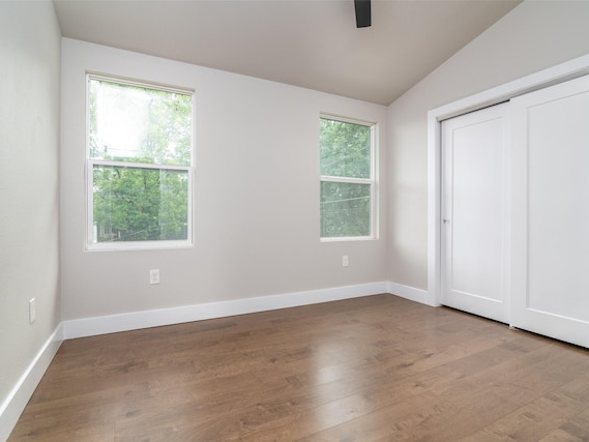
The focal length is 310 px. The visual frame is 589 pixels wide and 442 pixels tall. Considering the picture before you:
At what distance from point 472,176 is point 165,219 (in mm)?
3045

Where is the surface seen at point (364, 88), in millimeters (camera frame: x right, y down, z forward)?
(819, -1543, 3577)

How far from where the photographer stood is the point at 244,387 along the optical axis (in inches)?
68.4

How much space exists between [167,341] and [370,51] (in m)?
3.22

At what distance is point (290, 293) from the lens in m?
3.37

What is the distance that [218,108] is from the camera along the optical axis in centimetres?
299

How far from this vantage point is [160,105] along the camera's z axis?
9.24 feet

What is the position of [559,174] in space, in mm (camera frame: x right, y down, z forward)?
(2103, -370, 2452)

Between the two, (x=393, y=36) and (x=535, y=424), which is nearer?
(x=535, y=424)

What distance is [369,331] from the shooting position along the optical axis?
2.62m

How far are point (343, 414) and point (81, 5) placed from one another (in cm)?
312

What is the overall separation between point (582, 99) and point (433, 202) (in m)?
1.44

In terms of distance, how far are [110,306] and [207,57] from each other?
2358 mm

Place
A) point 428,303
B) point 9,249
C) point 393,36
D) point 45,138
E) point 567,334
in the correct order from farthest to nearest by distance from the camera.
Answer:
point 428,303, point 393,36, point 567,334, point 45,138, point 9,249

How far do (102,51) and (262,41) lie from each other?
4.37 feet

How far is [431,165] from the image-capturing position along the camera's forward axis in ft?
11.2

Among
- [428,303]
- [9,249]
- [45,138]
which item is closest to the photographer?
[9,249]

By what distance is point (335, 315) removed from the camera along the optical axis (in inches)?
121

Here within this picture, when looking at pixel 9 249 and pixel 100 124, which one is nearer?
pixel 9 249

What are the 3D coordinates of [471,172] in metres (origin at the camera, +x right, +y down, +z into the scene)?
(1.80, -0.49, 3.13)

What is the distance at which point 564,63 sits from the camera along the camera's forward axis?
7.77 feet

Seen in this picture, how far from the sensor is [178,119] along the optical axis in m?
2.88

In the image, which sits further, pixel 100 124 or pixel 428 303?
pixel 428 303
